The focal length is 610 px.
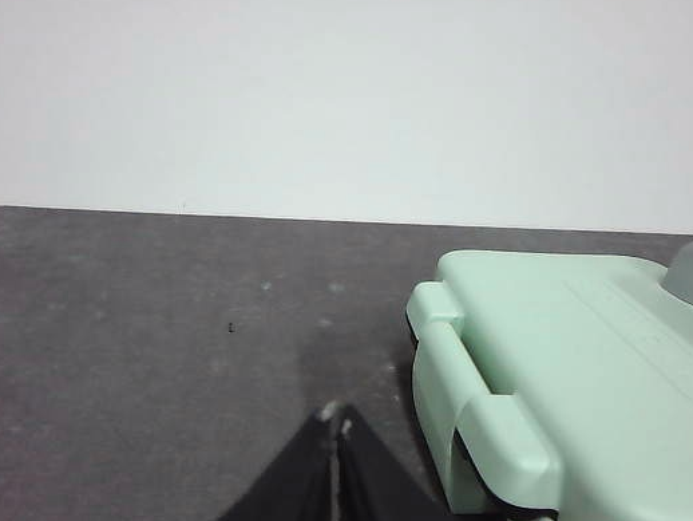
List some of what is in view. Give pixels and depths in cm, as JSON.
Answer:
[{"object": "flat mint-green griddle cover", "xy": [606, 386], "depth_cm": 27.4}]

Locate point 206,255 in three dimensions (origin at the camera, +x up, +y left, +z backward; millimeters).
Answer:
(5, 140, -604)

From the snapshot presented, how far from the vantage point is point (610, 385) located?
0.275m

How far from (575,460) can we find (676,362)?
102mm

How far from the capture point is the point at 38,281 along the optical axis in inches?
20.31

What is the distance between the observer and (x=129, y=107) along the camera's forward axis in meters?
0.667

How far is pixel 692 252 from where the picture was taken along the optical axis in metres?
0.361

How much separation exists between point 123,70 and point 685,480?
0.628 m

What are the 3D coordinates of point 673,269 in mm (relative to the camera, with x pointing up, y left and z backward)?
(-6, -201, -380)

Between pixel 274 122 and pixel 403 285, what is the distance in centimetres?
25.5

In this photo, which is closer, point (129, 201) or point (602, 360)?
point (602, 360)

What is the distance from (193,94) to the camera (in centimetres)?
67.1

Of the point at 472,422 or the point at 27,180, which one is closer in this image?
the point at 472,422

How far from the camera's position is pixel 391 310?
0.522 m

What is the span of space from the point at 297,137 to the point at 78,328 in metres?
0.350

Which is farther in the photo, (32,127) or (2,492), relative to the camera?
(32,127)

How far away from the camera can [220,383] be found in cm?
39.8

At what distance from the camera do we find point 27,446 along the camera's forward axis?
32.6 cm
